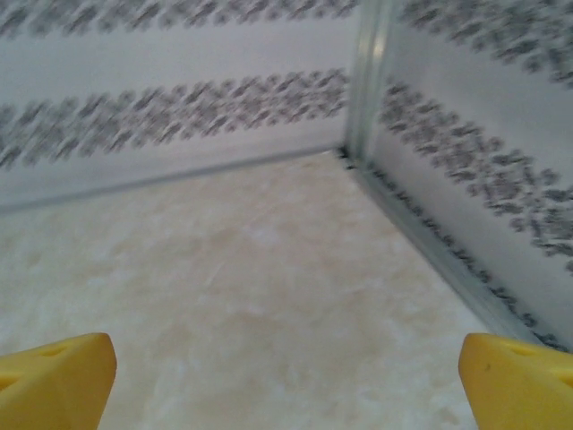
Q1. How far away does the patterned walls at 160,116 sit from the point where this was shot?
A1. 431 millimeters

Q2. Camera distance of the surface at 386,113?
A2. 488 millimeters

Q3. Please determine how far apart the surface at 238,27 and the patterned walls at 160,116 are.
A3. 140 millimeters

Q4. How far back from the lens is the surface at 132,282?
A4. 329 millimeters

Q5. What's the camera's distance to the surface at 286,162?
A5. 491 millimeters

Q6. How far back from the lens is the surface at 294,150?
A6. 531 millimeters

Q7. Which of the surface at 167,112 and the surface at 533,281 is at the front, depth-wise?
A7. the surface at 533,281

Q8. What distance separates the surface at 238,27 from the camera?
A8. 402 millimeters

